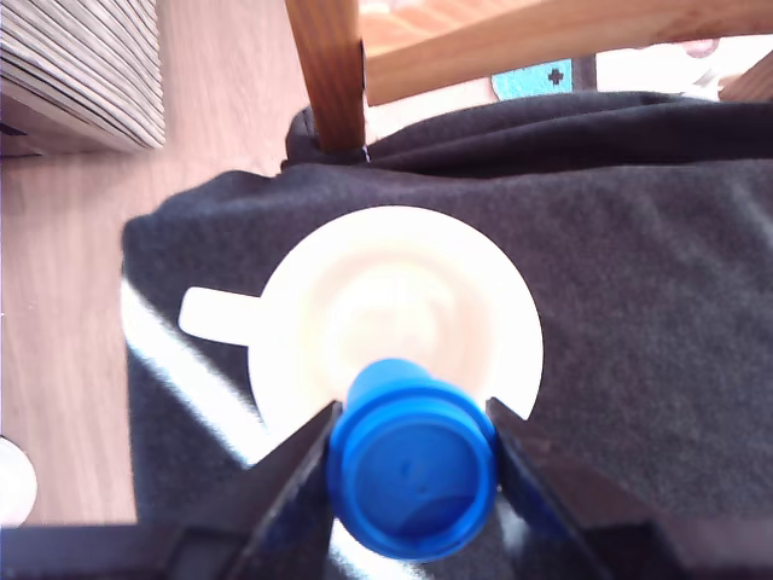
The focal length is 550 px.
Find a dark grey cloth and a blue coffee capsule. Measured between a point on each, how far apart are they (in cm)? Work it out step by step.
Dark grey cloth: at (628, 266), depth ≈ 23.5 cm
Blue coffee capsule: at (413, 462), depth ≈ 9.7 cm
Gap across the image ≈ 10.5 cm
Depth gap = 23.5 - 9.7 = 13.8 cm
Distance = √(gap across the image² + depth gap²) = √(10.5² + 13.8²) = 17.3 cm
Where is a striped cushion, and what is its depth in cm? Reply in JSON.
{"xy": [79, 61], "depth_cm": 57.8}
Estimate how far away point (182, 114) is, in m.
0.79
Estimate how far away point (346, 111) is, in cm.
29.5
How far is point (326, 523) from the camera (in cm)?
10.9
